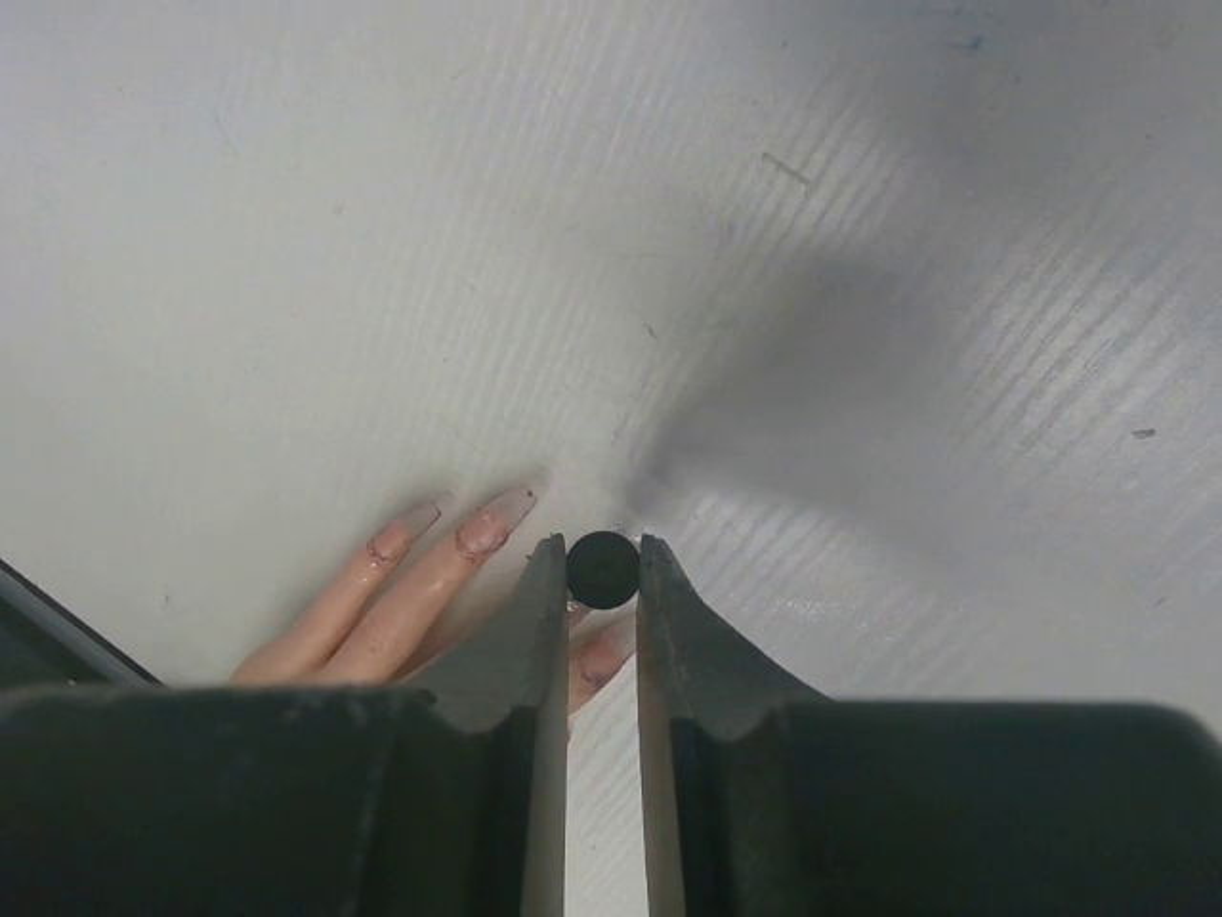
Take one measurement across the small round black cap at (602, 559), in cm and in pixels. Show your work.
Physical span ≈ 1.4 cm
Edge pixels: (602, 532), (602, 610)
Span in pixels = 610 - 532 = 78 px
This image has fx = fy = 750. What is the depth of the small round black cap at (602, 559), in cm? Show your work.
Depth = focal length * physical span / span in pixels = 750 * 1.4 / 78 = 13.5 cm
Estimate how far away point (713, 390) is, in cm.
16.6
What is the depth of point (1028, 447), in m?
0.147
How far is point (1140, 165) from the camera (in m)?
0.125
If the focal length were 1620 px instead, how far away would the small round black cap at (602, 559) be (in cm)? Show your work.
Depth = focal length * physical span / span in pixels = 1620 * 1.4 / 78 = 29.1 cm
